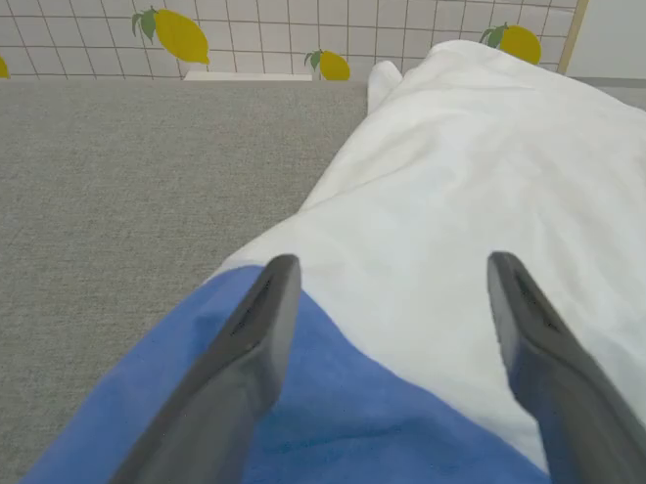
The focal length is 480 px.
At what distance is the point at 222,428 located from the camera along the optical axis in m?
0.071

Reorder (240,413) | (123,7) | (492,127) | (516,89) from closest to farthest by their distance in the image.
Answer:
(240,413)
(492,127)
(516,89)
(123,7)

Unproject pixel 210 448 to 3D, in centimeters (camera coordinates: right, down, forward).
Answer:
(-1.5, 2.9, 6.8)

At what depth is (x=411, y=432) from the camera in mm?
140

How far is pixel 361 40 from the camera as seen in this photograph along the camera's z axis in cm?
82.2

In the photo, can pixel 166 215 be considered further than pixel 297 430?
Yes

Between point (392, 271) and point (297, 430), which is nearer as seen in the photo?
point (297, 430)

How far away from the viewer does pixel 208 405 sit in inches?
2.86

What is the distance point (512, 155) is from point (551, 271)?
0.287 feet

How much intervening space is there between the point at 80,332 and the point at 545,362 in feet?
0.571

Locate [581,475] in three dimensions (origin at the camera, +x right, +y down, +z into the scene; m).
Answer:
(0.034, 0.031, 0.060)

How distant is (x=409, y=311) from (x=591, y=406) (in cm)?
11.0

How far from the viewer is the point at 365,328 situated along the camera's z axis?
6.47 inches

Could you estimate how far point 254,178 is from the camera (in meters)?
0.259

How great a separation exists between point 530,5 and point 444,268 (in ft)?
2.516

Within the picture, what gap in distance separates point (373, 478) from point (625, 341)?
107 millimetres

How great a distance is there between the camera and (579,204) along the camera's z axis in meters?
0.227

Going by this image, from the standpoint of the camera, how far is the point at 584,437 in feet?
0.206

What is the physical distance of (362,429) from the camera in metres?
0.140

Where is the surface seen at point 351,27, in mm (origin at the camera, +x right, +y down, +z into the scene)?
(49, -366, 806)

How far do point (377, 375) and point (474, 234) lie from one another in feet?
0.308

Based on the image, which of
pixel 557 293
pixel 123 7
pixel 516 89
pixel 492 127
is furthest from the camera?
pixel 123 7

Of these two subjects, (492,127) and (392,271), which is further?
(492,127)
